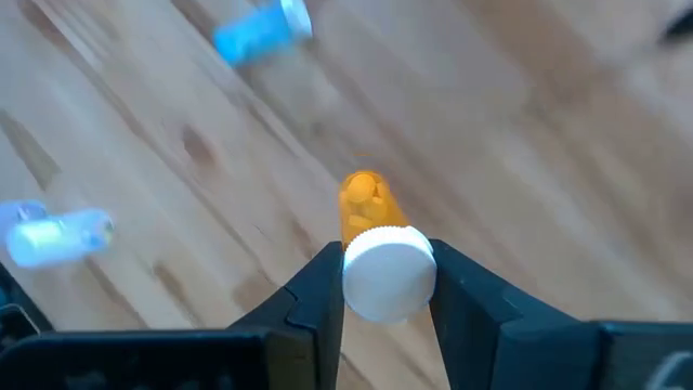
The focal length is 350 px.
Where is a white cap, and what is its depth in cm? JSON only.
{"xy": [388, 275], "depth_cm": 9.0}
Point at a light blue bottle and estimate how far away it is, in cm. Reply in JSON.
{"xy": [54, 239], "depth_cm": 26.1}
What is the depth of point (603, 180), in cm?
20.1
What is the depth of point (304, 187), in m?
0.252
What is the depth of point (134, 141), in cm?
28.7
